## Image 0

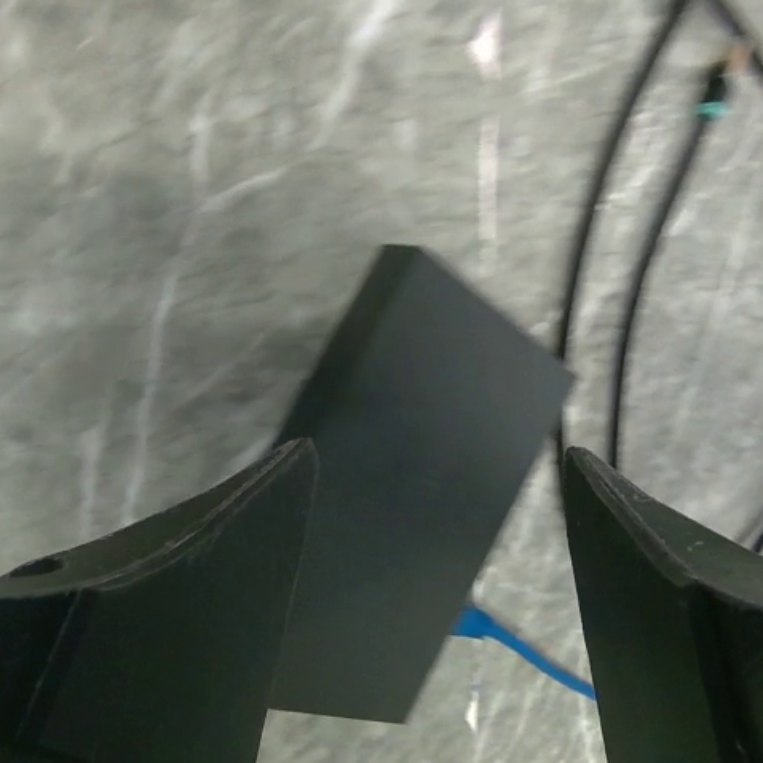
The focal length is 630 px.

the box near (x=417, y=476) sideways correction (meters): left: 0.011
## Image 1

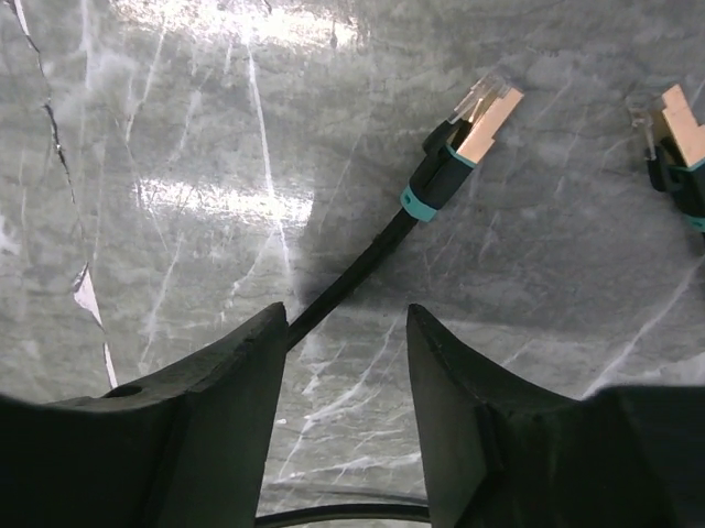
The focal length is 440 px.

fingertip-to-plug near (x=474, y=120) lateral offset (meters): right: 0.034
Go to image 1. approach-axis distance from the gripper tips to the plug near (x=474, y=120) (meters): 0.018
